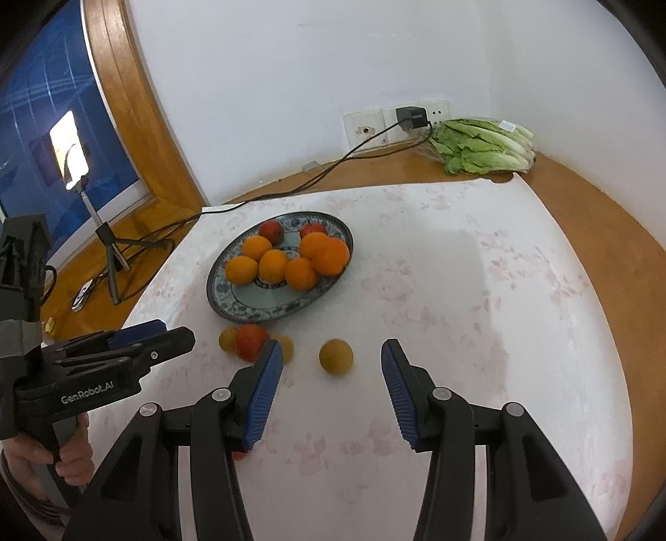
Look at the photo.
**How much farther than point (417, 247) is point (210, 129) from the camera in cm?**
12.8 centimeters

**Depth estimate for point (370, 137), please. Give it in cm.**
48.5 centimeters

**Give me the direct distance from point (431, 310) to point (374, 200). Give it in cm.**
20.3 centimeters

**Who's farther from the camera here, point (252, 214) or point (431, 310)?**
Point (252, 214)

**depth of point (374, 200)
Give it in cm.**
35.4 centimeters

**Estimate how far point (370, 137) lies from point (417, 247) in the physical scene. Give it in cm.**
34.9 centimeters

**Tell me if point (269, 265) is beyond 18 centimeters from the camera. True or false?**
True

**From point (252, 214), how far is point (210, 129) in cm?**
20.5 centimeters

